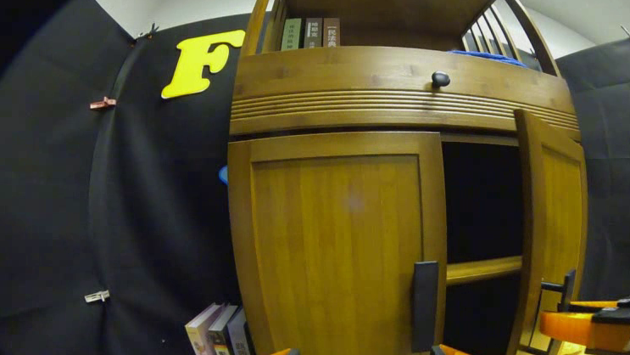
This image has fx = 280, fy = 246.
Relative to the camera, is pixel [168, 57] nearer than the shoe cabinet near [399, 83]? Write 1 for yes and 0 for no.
0

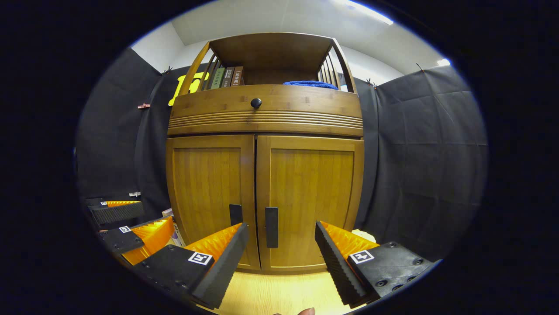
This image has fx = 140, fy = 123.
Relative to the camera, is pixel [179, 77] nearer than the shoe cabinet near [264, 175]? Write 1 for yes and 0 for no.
0

